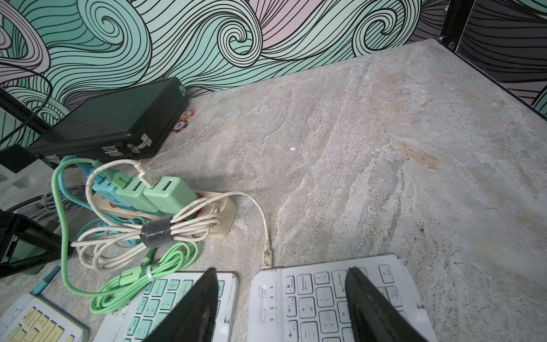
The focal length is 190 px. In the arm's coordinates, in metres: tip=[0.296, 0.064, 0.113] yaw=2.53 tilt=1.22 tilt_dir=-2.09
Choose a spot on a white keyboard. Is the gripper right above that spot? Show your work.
White keyboard: pixel (325, 304)
Where the gripper would land: (306, 315)
Error right in the image ≈ 0.018 m
Error up in the image ≈ 0.007 m
Image right, in the arm's axes = (cos(yaw), sin(yaw)) = (cos(2.53), sin(2.53)) = (-0.819, 0.574)
Image up, in the arm's axes = (-sin(yaw), cos(yaw)) = (-0.574, -0.819)
Move = error right · image right + error up · image up = 0.018 · (-0.819, 0.574) + 0.007 · (-0.574, -0.819) = (-0.019, 0.005) m
Goal = tip + move = (0.296, 0.064) + (-0.019, 0.005) = (0.277, 0.069) m
Distance to move = √((-0.019)² + 0.005²) = 0.01965 m
Lined up (within 0.02 m)? 0.01965 < 0.02, so yes
